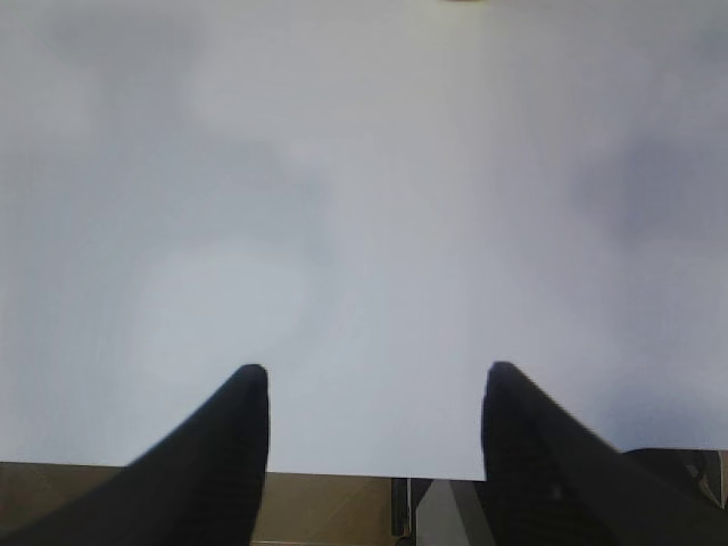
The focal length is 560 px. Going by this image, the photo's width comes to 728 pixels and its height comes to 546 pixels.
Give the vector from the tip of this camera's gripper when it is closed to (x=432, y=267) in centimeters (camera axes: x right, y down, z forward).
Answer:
(4.3, -2.4, 24.7)

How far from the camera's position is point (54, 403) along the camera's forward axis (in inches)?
14.72

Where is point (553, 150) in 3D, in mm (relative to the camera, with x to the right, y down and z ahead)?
(123, -69, 367)

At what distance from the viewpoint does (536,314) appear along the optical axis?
0.36 metres

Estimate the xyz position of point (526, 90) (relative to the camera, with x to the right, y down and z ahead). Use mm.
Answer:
(106, -108, 369)

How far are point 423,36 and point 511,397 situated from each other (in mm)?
322

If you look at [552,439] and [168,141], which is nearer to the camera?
[552,439]

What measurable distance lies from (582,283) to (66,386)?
0.34 metres

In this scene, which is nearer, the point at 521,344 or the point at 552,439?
the point at 552,439

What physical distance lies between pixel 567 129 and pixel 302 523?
0.88 meters

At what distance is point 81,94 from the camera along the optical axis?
0.38m

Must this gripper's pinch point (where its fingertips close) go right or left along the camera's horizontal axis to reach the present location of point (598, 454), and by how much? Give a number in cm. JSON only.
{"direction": "right", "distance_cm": 3.2}

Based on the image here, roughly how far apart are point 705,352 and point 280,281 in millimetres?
276

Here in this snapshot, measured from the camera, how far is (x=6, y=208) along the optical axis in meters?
0.38

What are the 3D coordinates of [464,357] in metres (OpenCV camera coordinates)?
(0.065, 0.066, 0.364)

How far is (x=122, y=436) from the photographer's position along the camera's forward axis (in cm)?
37.1

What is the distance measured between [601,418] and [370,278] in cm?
17.2

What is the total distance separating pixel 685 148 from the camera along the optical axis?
363 millimetres

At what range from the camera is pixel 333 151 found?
1.222 feet

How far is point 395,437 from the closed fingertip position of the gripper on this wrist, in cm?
25.9

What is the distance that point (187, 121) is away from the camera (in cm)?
37.7

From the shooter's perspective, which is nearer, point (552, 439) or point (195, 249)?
point (552, 439)

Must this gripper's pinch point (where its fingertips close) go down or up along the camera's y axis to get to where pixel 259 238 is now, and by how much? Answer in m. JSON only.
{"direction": "up", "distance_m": 0.043}

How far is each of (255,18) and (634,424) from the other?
1.186 ft

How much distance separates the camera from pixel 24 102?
1.254 ft
